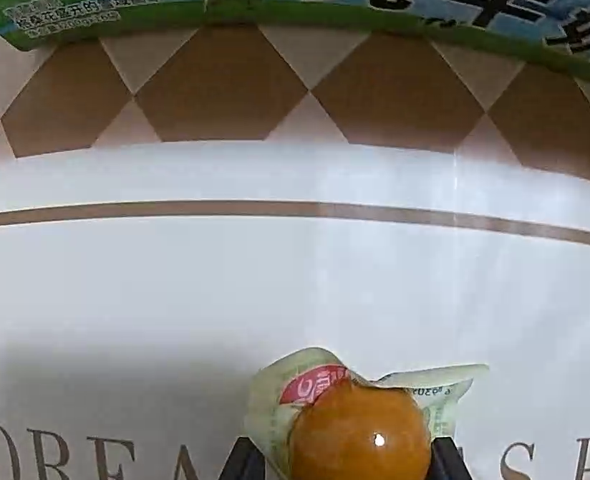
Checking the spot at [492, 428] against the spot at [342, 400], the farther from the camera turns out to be the spot at [492, 428].
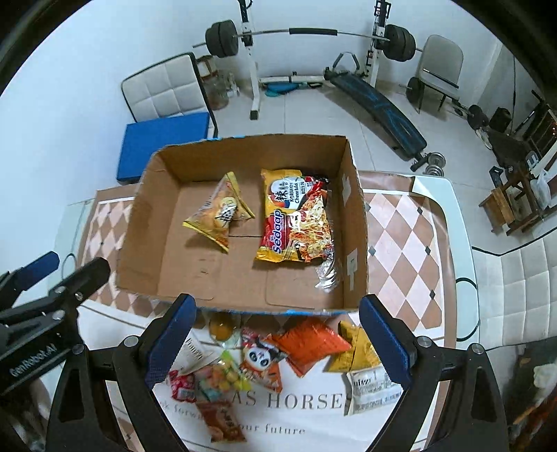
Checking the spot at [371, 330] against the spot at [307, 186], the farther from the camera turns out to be the spot at [307, 186].
